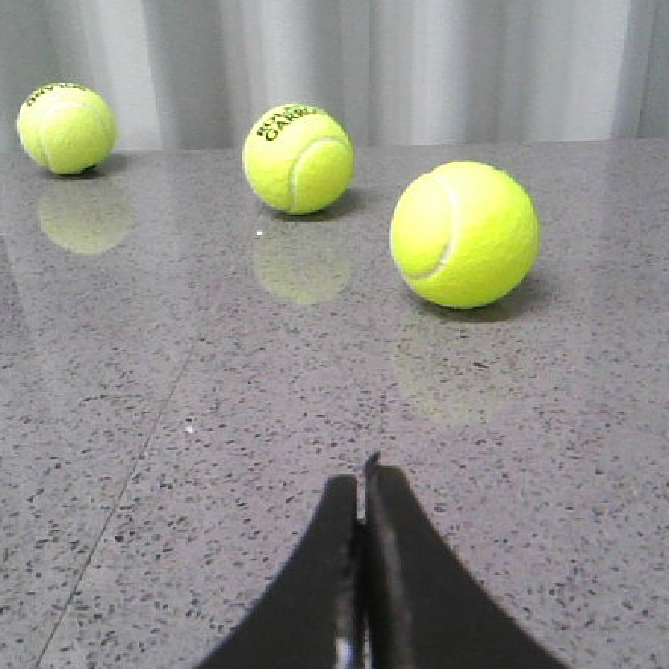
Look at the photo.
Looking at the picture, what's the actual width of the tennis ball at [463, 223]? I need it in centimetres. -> 6.4 cm or so.
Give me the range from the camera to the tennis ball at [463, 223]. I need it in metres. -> The camera is 0.310 m from the tennis ball at [463, 223].
